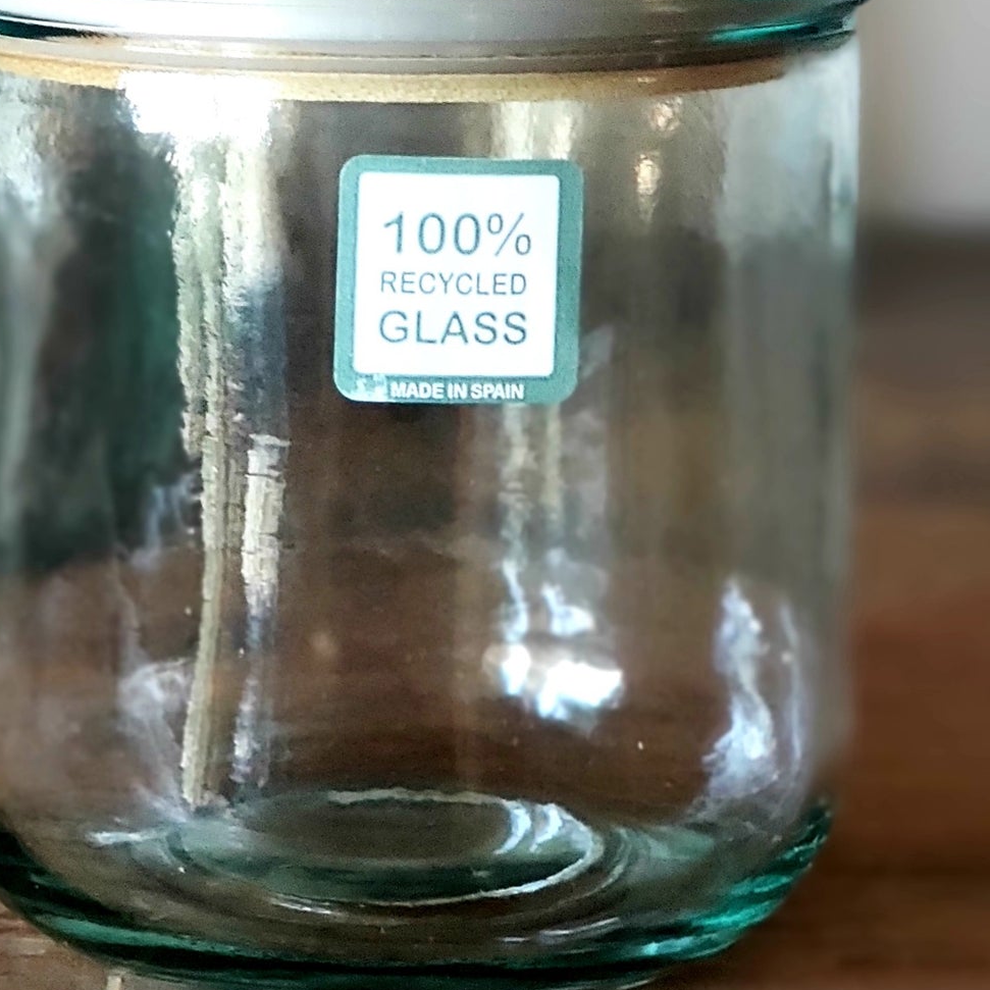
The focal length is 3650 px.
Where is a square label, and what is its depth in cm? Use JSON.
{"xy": [457, 279], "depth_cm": 37.5}
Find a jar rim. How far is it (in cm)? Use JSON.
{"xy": [407, 14], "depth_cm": 36.7}
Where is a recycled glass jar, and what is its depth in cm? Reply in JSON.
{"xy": [391, 412], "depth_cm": 40.0}
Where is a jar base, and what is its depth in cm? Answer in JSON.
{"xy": [403, 898], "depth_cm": 38.8}
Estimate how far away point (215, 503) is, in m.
0.400
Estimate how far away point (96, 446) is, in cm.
44.0
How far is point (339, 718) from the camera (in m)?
0.400
